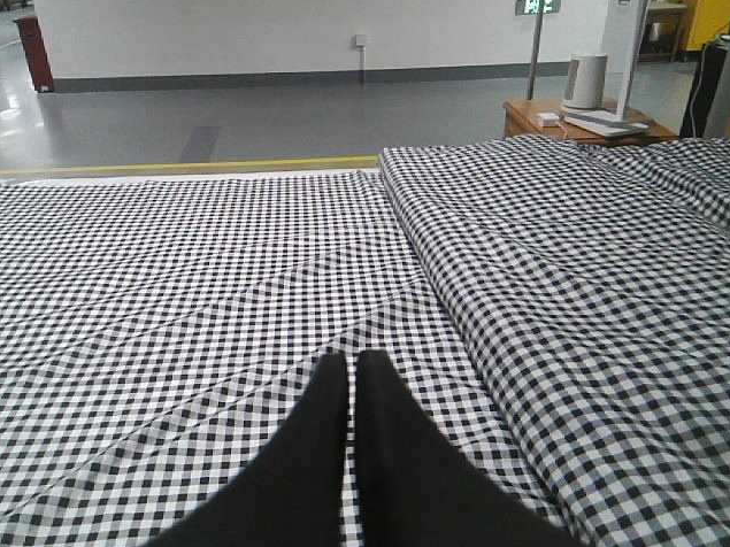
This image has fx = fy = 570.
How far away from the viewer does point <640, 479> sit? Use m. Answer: That's 0.537 m.
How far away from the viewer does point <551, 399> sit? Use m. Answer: That's 0.640 m.
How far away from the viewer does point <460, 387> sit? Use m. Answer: That's 0.768 m.
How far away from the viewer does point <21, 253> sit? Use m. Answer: That's 1.124 m.
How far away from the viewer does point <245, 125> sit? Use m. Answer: That's 3.762 m.
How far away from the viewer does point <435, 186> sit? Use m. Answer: That's 1.203 m.
